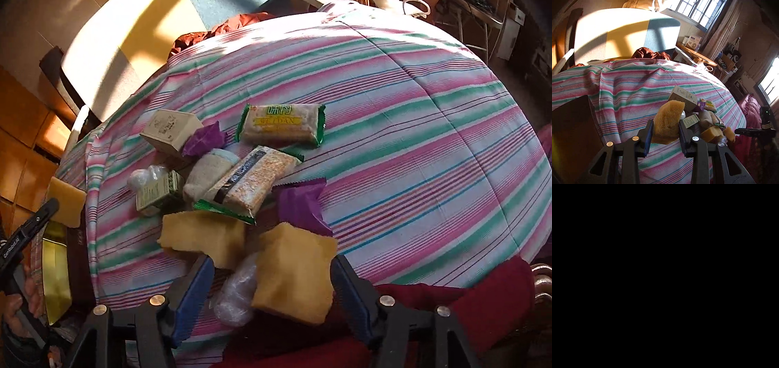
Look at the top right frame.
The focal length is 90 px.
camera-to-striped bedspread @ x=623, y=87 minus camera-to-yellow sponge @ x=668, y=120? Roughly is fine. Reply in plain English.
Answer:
Something like 0.16 meters.
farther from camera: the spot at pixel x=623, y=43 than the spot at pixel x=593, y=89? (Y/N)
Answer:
Y
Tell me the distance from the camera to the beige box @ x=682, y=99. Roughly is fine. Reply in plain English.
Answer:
Depth: 0.29 meters.
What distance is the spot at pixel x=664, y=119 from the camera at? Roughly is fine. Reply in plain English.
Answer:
I'd estimate 0.11 meters.
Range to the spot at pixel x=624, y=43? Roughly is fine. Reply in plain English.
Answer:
Somewhere near 0.62 meters.
